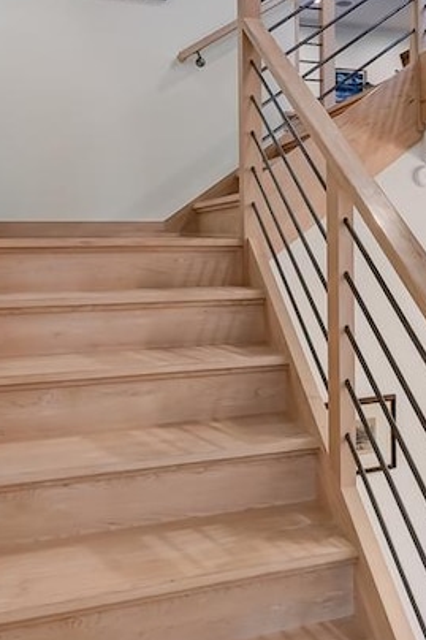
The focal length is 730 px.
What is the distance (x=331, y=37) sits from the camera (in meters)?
4.84

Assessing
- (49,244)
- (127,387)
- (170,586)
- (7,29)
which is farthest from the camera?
(7,29)

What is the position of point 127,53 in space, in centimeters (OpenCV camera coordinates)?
(-47, -148, 392)

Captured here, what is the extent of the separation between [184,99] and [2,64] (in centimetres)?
97

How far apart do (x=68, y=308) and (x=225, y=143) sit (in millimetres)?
2114

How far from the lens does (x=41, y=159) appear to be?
3855mm

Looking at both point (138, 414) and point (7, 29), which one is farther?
point (7, 29)

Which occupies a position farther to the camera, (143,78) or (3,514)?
(143,78)

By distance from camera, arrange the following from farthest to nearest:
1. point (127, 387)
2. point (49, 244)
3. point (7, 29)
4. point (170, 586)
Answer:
point (7, 29) → point (49, 244) → point (127, 387) → point (170, 586)

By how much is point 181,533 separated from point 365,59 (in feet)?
28.0

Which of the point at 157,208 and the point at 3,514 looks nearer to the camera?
the point at 3,514

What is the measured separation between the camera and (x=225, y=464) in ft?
6.44

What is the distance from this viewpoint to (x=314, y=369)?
2.48m

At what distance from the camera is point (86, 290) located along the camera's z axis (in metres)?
2.67

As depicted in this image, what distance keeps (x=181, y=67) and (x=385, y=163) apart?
165 cm

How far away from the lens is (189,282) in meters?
2.73

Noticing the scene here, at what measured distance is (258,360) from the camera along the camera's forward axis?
2241 mm

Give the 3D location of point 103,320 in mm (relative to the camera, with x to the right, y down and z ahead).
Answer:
(-344, -9, 2401)

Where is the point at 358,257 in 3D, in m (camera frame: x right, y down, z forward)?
(0.67, -0.29, 3.28)

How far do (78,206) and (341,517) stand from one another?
2.58 m

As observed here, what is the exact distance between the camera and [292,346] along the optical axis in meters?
2.24

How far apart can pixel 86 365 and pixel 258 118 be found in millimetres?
1238

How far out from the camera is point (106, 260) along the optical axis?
2.68 meters
